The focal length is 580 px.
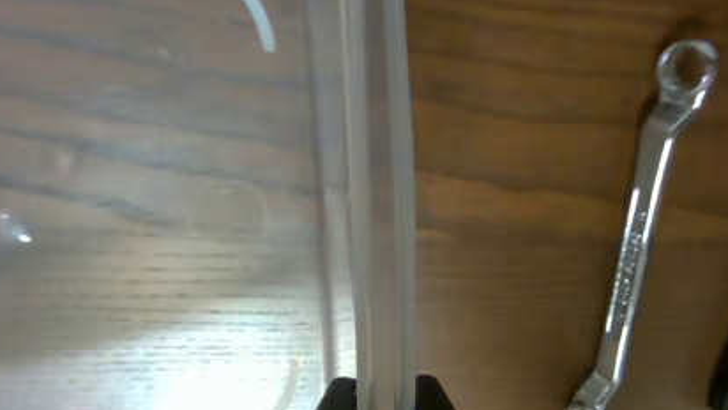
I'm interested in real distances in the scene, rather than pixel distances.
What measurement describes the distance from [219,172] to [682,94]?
0.16m

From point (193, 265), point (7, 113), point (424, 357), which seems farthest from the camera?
point (424, 357)

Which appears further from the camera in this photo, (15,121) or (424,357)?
(424,357)

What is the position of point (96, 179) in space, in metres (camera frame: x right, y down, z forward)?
(-0.085, -0.008, 0.184)

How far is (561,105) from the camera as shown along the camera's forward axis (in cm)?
19.7

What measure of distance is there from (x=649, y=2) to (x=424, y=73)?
0.08 meters

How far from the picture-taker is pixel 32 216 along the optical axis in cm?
18.6

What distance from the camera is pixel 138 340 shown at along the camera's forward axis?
208mm

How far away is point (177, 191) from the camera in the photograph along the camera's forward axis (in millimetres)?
189

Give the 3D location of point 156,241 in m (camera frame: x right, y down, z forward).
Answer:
(-0.070, 0.012, 0.195)

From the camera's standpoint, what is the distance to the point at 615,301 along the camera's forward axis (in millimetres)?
229

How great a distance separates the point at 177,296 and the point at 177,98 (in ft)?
0.23

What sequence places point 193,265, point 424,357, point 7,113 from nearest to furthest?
point 7,113 < point 193,265 < point 424,357

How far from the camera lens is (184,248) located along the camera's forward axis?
19.7 cm

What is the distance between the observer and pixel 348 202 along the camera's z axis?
199 mm

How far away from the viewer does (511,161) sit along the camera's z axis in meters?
0.20

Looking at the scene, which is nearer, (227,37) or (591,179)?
(227,37)

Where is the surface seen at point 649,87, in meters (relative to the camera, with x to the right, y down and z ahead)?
(0.100, -0.041, 0.199)

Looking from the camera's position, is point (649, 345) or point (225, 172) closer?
point (225, 172)

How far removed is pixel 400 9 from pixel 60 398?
184 millimetres

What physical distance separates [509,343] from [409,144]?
9.7 cm

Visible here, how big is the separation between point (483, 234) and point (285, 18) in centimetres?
10.2

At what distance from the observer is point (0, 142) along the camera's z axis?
0.18m
